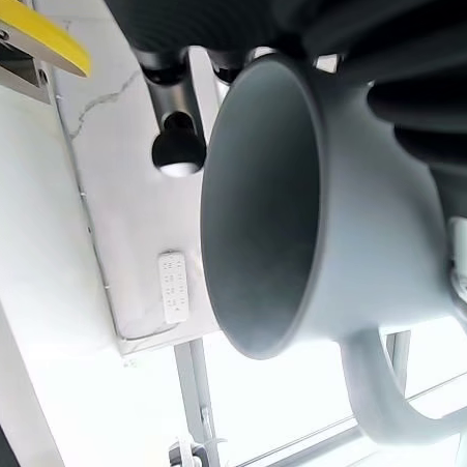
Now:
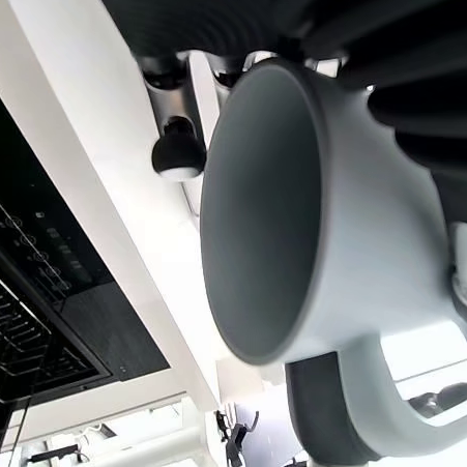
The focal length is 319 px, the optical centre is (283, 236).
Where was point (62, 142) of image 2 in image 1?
out of view
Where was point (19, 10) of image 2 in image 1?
out of view
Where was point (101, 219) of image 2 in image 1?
out of view
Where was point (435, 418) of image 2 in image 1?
on the gripper
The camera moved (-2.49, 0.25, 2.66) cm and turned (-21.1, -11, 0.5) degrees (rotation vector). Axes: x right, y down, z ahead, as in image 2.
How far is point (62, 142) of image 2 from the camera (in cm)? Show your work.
Match in image 1: out of view, so can't triangulate
Depth ≈ 25.1 cm
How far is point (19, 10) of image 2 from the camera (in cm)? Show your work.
Match in image 1: out of view, so can't triangulate
Depth ≈ 21.1 cm
